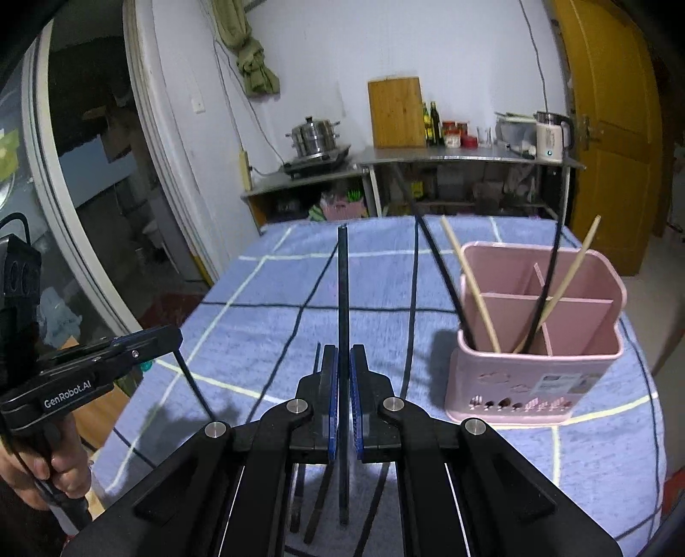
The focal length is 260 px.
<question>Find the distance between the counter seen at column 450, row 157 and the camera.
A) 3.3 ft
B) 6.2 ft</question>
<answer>A) 3.3 ft</answer>
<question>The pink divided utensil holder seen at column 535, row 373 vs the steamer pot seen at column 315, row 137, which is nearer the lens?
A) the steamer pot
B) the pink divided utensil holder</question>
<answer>B) the pink divided utensil holder</answer>
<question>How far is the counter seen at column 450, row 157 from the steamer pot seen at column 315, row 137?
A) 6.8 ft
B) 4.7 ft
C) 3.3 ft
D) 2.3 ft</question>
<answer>D) 2.3 ft</answer>
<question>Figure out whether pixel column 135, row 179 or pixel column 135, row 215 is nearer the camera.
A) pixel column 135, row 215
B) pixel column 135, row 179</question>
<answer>B) pixel column 135, row 179</answer>
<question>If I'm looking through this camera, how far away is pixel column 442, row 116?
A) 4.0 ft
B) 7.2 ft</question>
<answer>A) 4.0 ft</answer>
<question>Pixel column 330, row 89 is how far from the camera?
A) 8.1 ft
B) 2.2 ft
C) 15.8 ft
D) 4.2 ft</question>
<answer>D) 4.2 ft</answer>
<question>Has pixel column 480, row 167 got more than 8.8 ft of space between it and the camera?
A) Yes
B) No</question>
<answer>B) No</answer>
